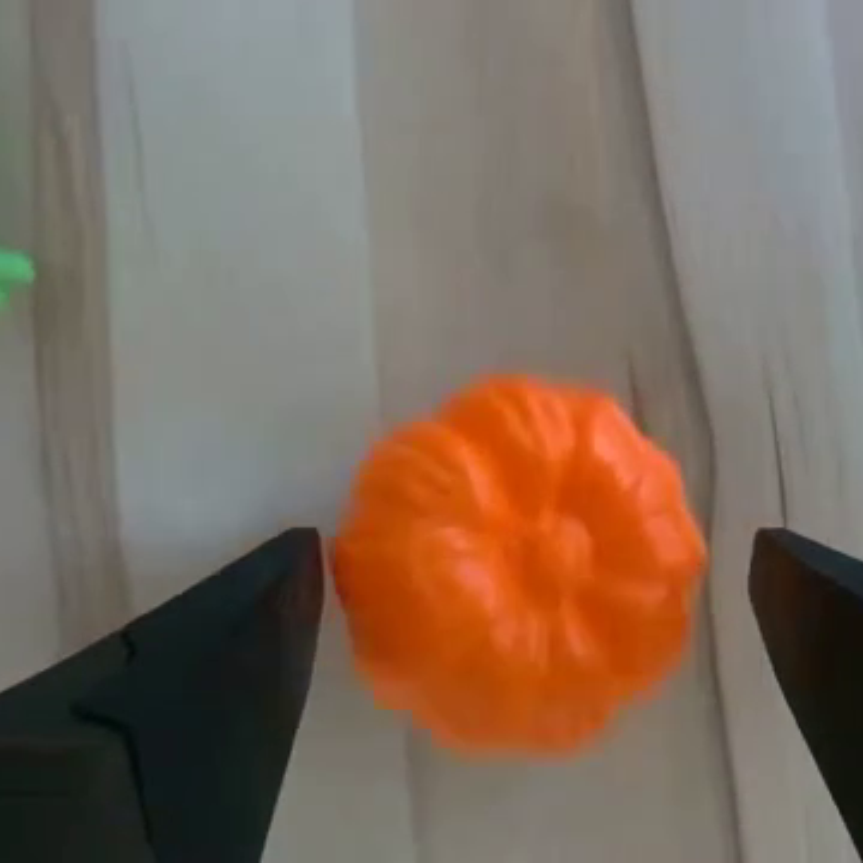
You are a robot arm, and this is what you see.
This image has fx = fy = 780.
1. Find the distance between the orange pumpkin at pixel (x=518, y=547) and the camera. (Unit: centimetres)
10.9
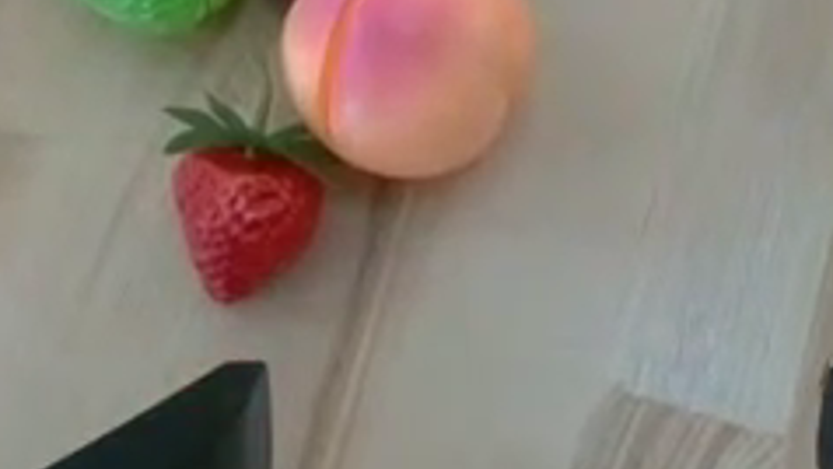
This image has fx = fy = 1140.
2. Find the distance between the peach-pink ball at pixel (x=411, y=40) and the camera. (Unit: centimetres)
22.7
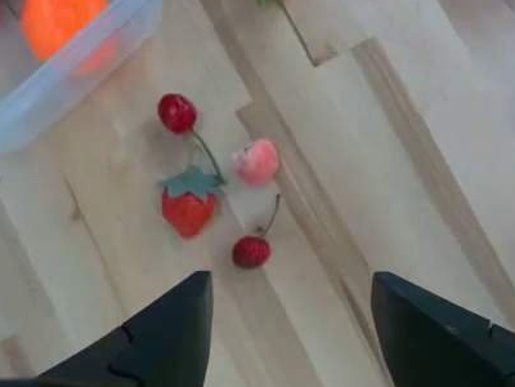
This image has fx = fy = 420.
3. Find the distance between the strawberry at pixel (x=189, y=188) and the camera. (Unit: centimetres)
24.0
